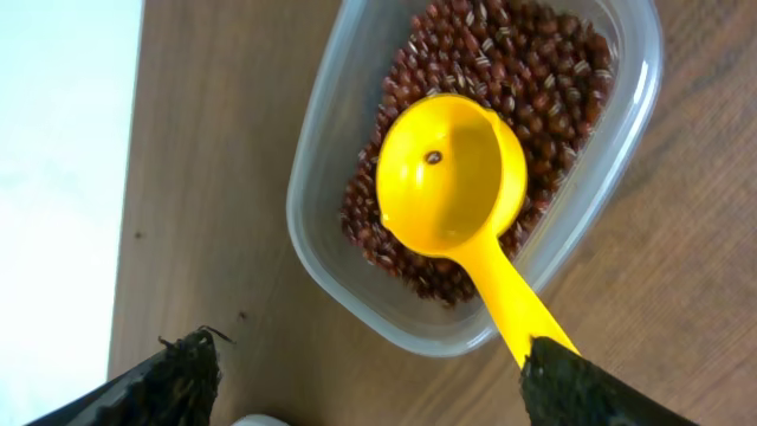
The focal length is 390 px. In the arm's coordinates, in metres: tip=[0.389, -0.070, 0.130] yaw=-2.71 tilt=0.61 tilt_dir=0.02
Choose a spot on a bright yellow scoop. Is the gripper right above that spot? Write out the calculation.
Bright yellow scoop: pixel (451, 173)
Where the gripper would land: (463, 277)
Error right in the picture ≈ -0.020 m
Error up in the picture ≈ 0.036 m
Picture right, in the arm's axes = (cos(yaw), sin(yaw)) = (cos(-2.71), sin(-2.71)) = (-0.908, -0.418)
Picture up, in the arm's axes = (-sin(yaw), cos(yaw)) = (0.418, -0.908)
Move = error right × picture right + error up × picture up = -0.020 × (-0.908, -0.418) + 0.036 × (0.418, -0.908) = (0.033, -0.024) m
New position = tip + move = (0.389, -0.070) + (0.033, -0.024) = (0.422, -0.094) m
Distance to move = √(0.033² + (-0.024)²) = 0.041 m
Lined up (within 0.02 m)? 0.041 ≥ 0.02, so no
